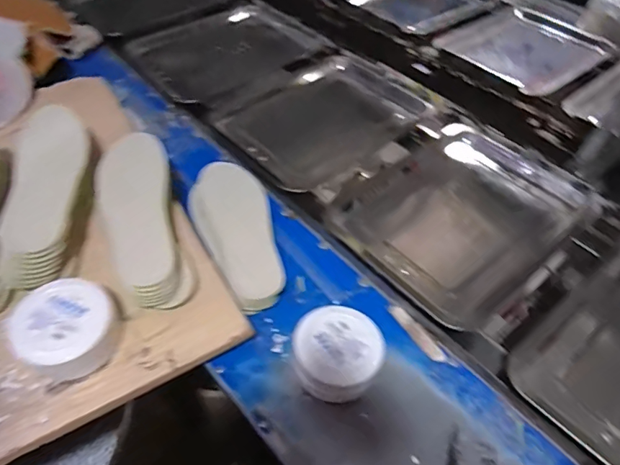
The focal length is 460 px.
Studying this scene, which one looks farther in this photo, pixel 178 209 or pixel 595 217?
pixel 595 217

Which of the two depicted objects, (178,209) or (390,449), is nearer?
(390,449)

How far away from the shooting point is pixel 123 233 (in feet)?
1.895

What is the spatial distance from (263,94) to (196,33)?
0.321 metres

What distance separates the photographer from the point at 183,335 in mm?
530

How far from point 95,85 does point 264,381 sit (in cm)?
60.3

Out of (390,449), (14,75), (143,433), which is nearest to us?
(390,449)

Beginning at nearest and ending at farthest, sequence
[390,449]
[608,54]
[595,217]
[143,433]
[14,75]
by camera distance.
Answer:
1. [390,449]
2. [595,217]
3. [14,75]
4. [143,433]
5. [608,54]

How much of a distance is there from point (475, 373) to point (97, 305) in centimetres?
45.5

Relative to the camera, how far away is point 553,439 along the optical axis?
0.514 m

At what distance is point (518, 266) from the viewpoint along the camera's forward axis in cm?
64.9

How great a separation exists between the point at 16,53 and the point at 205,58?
43.1cm

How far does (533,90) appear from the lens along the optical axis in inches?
36.26

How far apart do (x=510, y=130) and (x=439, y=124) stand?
0.197m

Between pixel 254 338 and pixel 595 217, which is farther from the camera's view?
pixel 595 217

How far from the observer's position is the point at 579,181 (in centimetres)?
72.6

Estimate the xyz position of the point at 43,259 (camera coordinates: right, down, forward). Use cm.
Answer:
(-30.8, 3.2, 52.2)

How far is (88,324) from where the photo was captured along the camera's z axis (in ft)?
1.548

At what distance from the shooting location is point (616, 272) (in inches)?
25.09

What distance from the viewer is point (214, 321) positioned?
21.46 inches

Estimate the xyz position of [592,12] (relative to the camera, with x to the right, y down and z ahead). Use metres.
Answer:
(0.762, -0.591, 1.284)

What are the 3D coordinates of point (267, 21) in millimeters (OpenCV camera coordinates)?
(-100, -487, 1088)

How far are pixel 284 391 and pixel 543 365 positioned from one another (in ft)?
0.994
